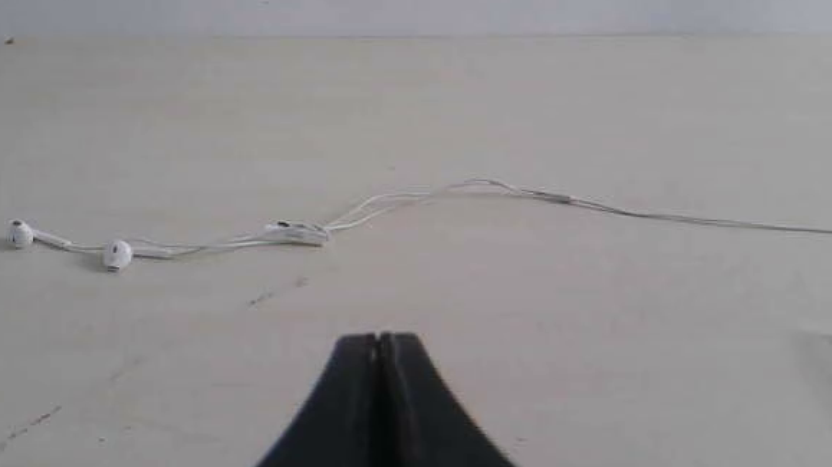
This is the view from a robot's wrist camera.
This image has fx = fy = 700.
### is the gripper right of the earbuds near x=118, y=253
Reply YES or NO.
YES.

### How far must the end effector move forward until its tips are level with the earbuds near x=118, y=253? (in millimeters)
259 mm.

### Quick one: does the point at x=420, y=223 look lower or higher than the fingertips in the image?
Higher.

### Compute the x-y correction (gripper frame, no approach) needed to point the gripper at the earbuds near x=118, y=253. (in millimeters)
142 mm to the left; 96 mm down.

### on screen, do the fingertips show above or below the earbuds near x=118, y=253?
Below.

